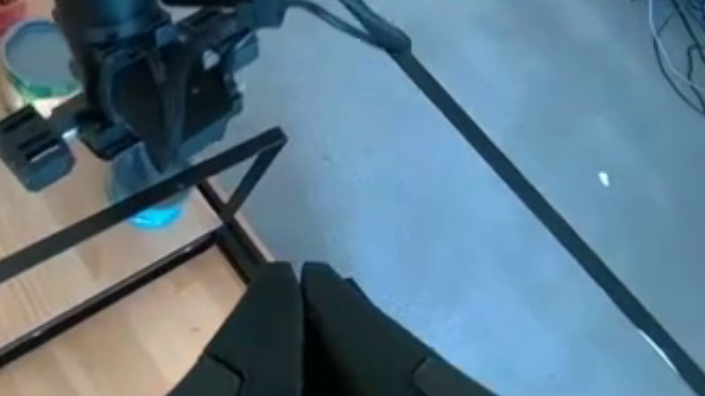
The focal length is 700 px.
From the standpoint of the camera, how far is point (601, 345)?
1.91 meters

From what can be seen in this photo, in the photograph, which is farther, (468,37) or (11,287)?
(468,37)

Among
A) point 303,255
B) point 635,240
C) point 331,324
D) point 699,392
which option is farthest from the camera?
point 635,240

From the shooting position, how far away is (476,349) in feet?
5.70

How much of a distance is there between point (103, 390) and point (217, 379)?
18.39 inches

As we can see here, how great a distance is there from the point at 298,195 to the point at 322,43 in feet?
1.74

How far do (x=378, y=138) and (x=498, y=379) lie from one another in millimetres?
681

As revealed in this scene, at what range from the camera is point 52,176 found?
0.39m

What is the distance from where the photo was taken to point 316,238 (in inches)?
66.72

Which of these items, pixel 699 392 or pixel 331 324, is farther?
pixel 699 392

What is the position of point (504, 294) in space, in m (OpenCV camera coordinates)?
(0.371, 0.242, 1.859)

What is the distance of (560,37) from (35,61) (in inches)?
89.51

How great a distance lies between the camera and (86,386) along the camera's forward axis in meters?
0.48

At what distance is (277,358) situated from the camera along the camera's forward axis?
2.87 inches

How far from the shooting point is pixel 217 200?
1.850 feet

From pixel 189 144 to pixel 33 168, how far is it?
0.09 meters

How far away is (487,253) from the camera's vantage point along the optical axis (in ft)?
6.23

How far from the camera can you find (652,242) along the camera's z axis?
2181 millimetres

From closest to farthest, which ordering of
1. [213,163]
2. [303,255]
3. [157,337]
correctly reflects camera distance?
[213,163]
[157,337]
[303,255]

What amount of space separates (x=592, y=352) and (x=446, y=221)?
0.48m

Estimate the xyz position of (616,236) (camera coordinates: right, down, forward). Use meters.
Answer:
(0.727, 0.107, 2.131)

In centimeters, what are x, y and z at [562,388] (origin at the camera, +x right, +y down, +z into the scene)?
(48.9, 45.5, 179.0)

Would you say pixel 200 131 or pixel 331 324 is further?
pixel 200 131
